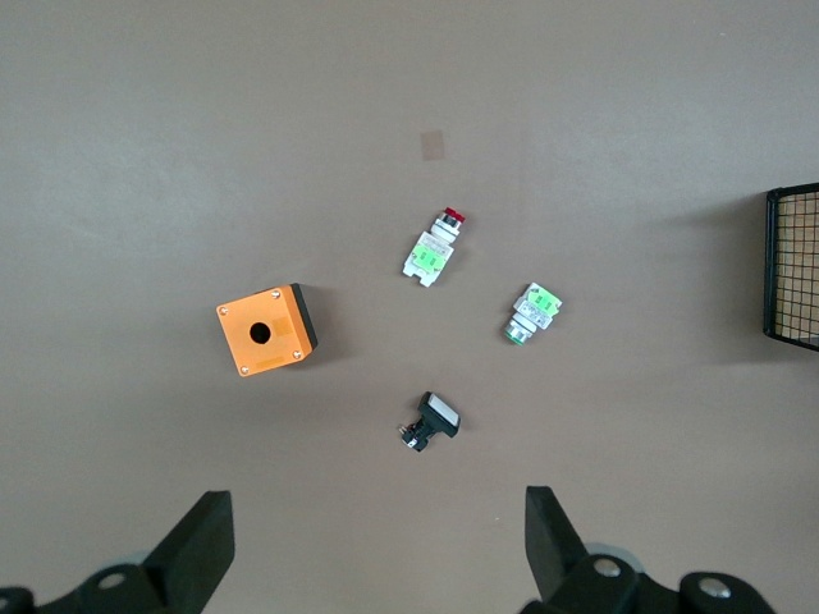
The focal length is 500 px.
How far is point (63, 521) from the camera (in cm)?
61.0
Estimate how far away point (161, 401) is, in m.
0.580
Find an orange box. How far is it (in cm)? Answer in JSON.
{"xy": [269, 329], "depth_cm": 49.6}
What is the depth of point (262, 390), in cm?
57.2
